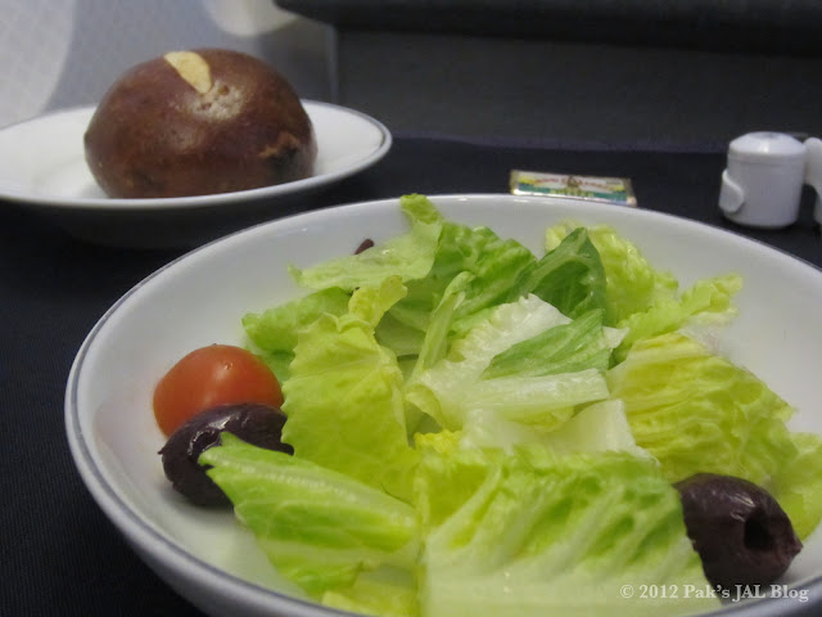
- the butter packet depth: 14.6in.
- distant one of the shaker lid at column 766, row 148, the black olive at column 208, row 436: The shaker lid.
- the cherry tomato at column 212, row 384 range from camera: 8.3in.
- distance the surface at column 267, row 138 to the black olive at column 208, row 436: 5.9in.
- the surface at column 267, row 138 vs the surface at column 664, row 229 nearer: The surface at column 664, row 229.
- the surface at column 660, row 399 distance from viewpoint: 8.1in.
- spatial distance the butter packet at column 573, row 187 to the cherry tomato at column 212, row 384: 7.5in.
